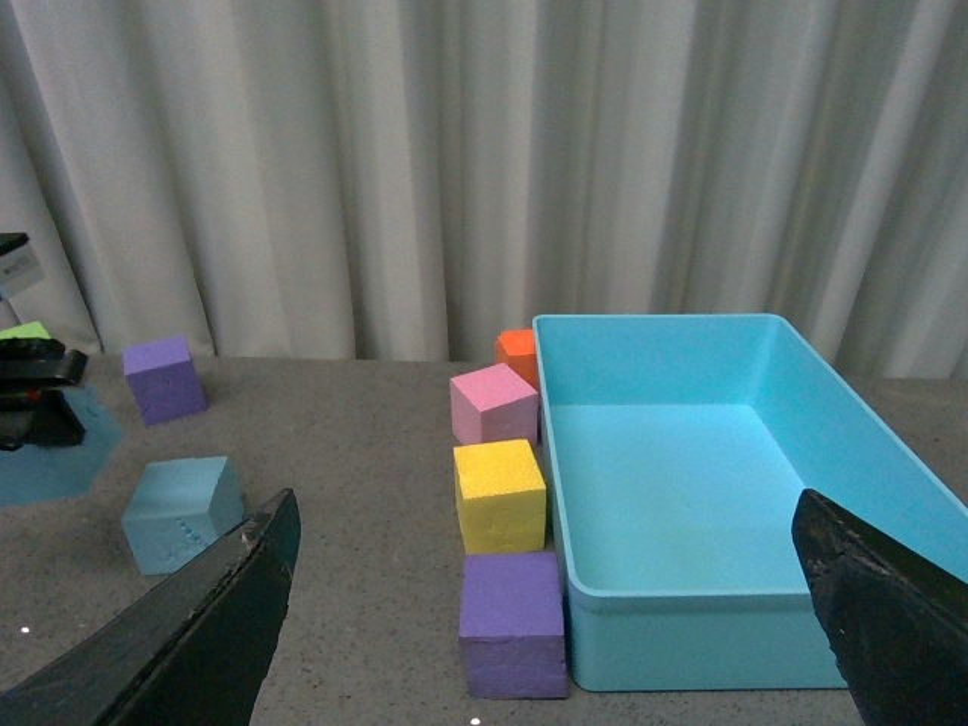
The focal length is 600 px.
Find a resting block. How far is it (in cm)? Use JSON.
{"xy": [182, 515], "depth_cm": 40.8}
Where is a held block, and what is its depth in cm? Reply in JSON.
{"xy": [58, 474], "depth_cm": 36.2}
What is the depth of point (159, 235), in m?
0.638
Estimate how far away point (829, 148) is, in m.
0.613
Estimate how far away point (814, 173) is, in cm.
62.3
